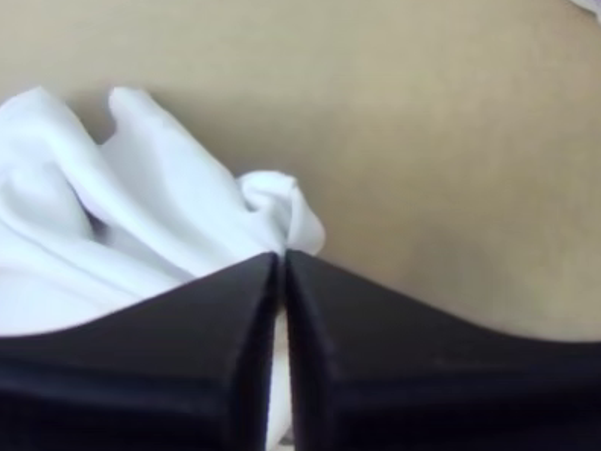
nearer of the spot at pixel [35, 76] and the spot at pixel [534, 224]: spot at pixel [534, 224]
the spot at pixel [253, 22] depth (from camera) (millimetres): 309
camera range to the spot at pixel [391, 31] (millimetres): 299
real distance the spot at pixel [435, 278] to the spot at pixel [534, 224] (millimetres): 65
